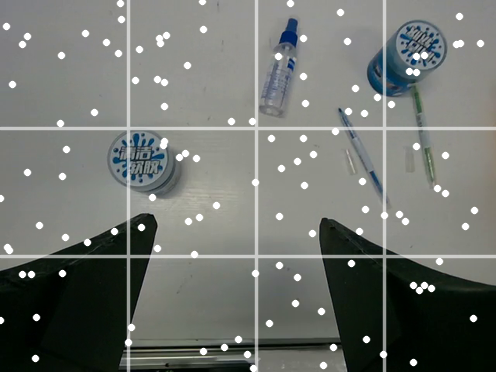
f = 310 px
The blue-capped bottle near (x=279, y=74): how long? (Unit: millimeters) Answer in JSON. {"result_mm": 132}
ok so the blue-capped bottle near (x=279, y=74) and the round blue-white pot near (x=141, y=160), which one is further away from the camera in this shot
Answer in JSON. {"result": "blue-capped bottle"}
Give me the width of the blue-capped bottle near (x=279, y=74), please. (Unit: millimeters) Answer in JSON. {"result_mm": 29}
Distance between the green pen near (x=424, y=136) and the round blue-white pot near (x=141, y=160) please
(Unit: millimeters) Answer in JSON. {"result_mm": 358}
